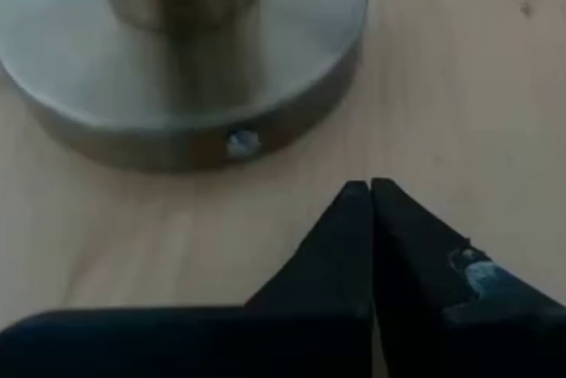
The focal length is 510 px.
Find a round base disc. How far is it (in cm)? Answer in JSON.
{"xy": [160, 102], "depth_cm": 11.4}
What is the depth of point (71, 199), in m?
0.118
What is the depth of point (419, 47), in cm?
15.5
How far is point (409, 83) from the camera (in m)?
0.145
